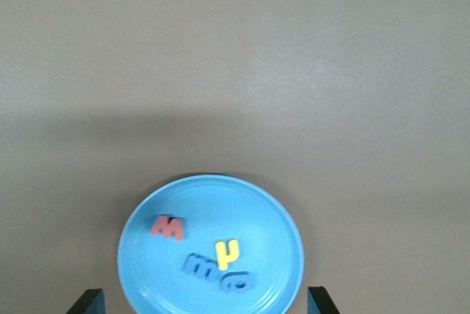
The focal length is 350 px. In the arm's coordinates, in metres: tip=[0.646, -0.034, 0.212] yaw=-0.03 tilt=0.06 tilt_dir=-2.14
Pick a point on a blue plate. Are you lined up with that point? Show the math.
Blue plate: pixel (211, 259)
Going straight down, the gripper lands at: (222, 191)
Error right in the picture ≈ -0.015 m
Error up in the picture ≈ -0.080 m
Picture right, in the arm's axes = (cos(yaw), sin(yaw)) = (cos(-0.03), sin(-0.03)) = (1.000, -0.030)
Picture up, in the arm's axes = (-sin(yaw), cos(yaw)) = (0.030, 1.000)
Move = error right * picture right + error up * picture up = -0.015 * (1.000, -0.030) + (-0.080) * (0.030, 1.000) = (-0.017, -0.080) m
Target = tip + move = (0.646, -0.034) + (-0.017, -0.080) = (0.629, -0.114) m
Length of the move = sqrt((-0.017)^2 + (-0.080)^2) = 0.082 m
Lined up (within 0.02 m)? 0.082 >= 0.02, so no
